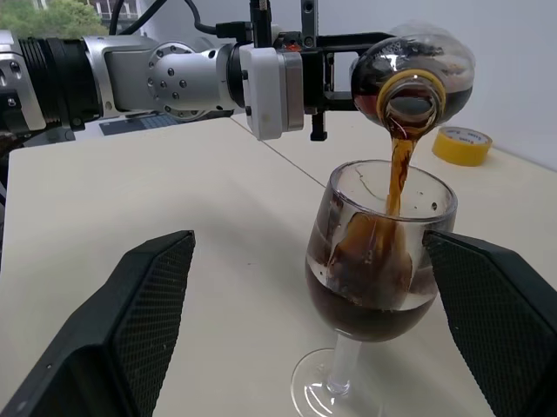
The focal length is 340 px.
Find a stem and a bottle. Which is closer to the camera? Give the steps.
Stem: pixel (346, 351), depth: about 23.4 cm
Bottle: pixel (412, 80), depth: about 15.3 cm
Compare the depths: 15.3 < 23.4
Closer: bottle
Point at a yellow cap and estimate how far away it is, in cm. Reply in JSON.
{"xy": [461, 147], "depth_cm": 56.3}
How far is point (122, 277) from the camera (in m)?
0.069
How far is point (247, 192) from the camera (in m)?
0.471
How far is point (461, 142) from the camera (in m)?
0.563
